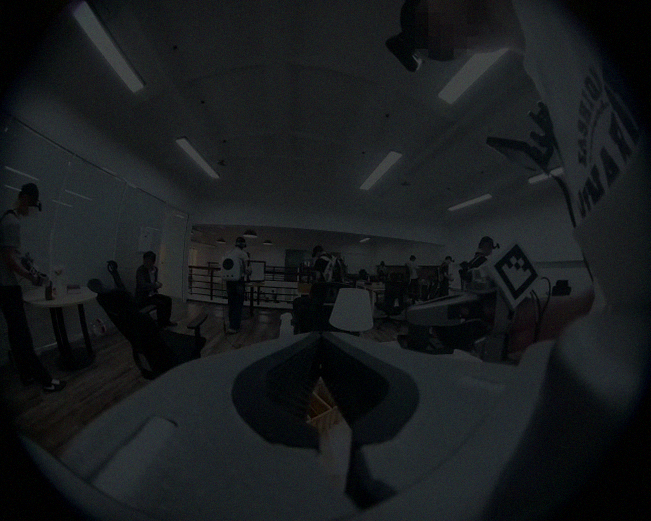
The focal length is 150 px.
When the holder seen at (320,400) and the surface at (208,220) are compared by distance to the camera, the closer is the holder seen at (320,400).
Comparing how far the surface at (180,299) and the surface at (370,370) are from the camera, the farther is the surface at (180,299).
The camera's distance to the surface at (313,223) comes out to three hundred eighty-five centimetres.
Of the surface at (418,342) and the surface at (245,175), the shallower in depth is the surface at (418,342).
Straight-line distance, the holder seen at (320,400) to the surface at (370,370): forty-six centimetres.
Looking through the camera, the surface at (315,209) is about three hundred eighty-six centimetres away.
